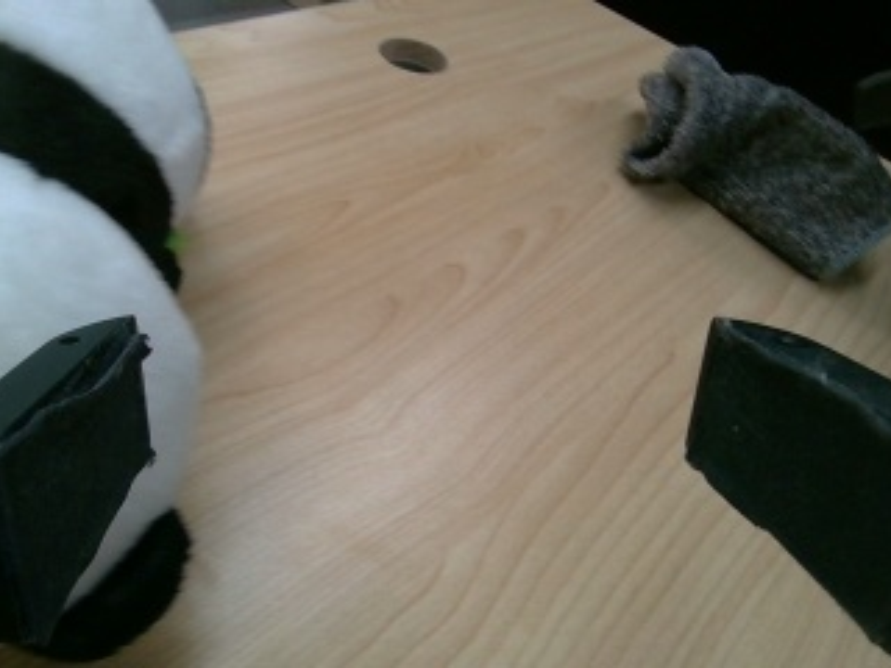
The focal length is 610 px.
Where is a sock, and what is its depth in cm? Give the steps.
Pixel: (775, 160)
Edges: (641, 96), (890, 233)
Apparent size = sqrt((890 - 641)^2 + (233 - 96)^2) = 284 px
True size ≈ 15.1 cm
Depth = focal length * true size / apparent size = 610 * 15.1 / 284 = 32.4 cm
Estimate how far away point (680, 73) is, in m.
0.34
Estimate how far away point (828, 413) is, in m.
0.07
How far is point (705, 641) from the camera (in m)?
0.19
